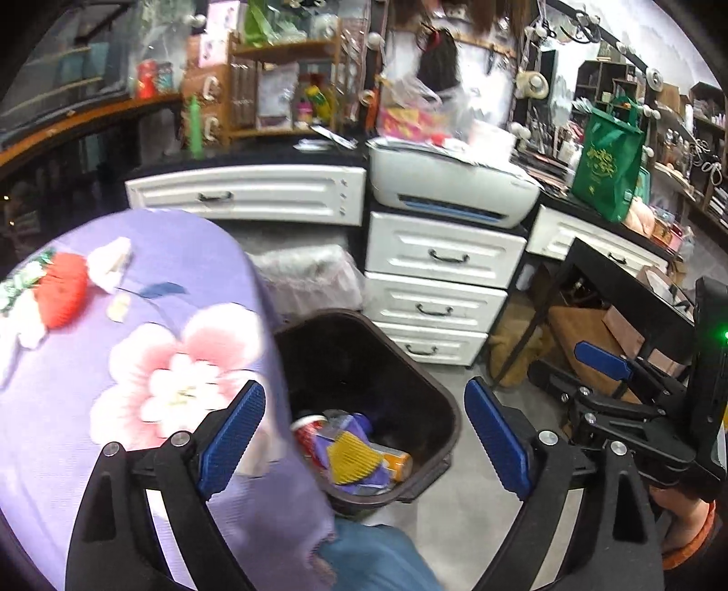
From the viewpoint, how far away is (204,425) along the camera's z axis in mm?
77

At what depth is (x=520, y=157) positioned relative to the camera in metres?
0.755

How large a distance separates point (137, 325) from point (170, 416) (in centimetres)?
10.7

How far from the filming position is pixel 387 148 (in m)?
0.541

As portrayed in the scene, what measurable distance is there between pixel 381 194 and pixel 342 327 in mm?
346

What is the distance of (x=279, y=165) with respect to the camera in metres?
0.602

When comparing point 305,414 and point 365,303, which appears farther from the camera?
point 365,303

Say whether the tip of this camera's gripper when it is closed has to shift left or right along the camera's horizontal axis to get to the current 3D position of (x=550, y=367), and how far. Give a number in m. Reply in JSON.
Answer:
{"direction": "right", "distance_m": 0.117}

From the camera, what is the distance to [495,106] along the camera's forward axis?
763mm

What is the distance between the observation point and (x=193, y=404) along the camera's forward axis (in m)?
0.144

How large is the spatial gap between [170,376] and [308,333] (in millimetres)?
314

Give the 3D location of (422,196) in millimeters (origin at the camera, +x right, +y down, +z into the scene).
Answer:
(134, -252, 605)

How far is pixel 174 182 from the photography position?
24.04 inches

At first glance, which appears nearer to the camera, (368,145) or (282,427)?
(282,427)

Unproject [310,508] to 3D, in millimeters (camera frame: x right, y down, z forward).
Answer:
(-41, 153, 168)

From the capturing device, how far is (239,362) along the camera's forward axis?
175mm

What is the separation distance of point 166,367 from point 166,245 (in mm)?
207

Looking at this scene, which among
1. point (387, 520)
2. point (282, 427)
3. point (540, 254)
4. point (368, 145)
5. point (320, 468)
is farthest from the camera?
point (540, 254)

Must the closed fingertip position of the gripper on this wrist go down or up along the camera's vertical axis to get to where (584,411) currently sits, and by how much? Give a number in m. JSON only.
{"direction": "down", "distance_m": 0.020}

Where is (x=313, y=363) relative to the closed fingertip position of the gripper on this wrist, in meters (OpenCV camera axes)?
(-0.099, 0.077, 0.388)

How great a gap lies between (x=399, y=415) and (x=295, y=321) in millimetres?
247

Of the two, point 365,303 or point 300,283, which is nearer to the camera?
point 300,283

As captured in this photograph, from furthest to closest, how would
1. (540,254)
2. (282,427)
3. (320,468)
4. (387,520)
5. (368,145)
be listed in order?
1. (540,254)
2. (387,520)
3. (368,145)
4. (320,468)
5. (282,427)

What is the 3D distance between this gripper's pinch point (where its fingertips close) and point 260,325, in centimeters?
11.4

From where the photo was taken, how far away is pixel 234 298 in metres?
0.226

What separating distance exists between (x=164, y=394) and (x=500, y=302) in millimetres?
863

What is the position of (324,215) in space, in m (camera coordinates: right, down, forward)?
(-0.102, -0.227, 0.676)
